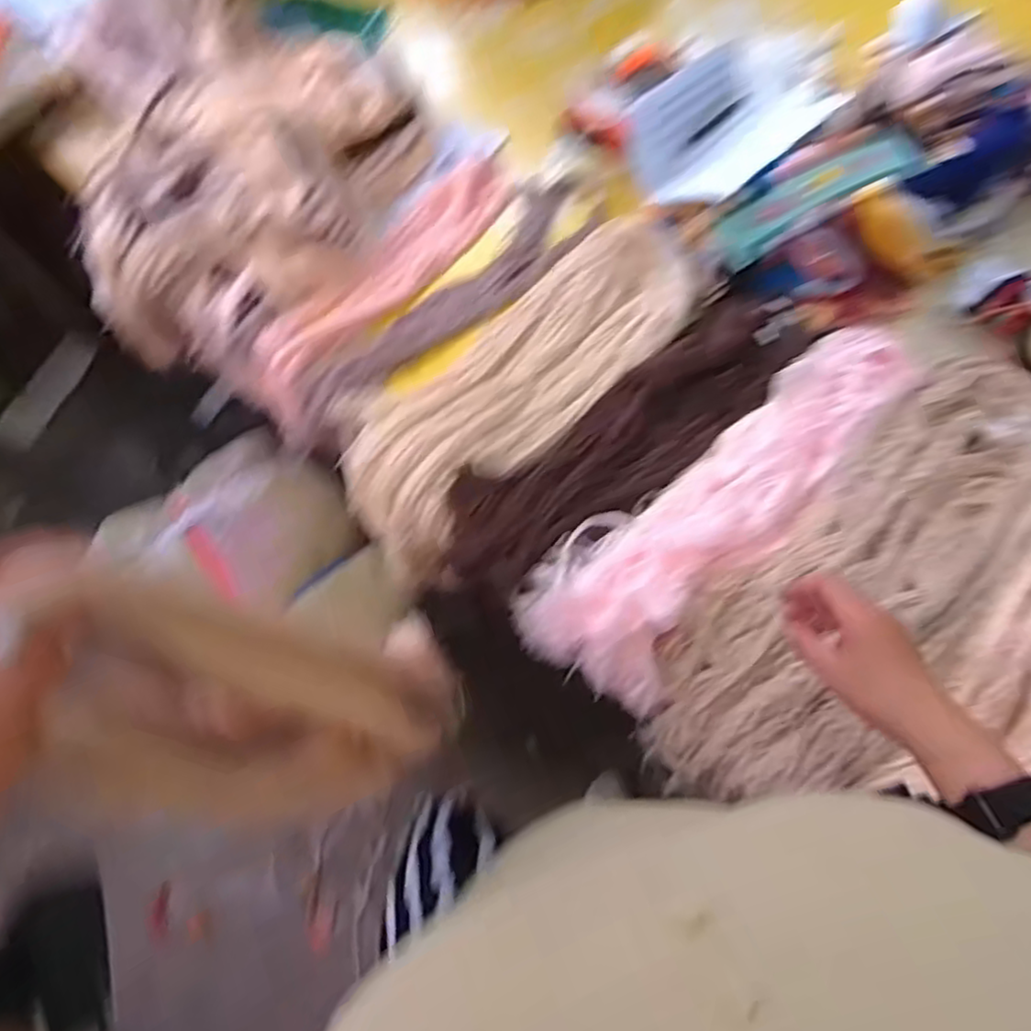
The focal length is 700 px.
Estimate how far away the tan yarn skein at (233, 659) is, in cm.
48.2
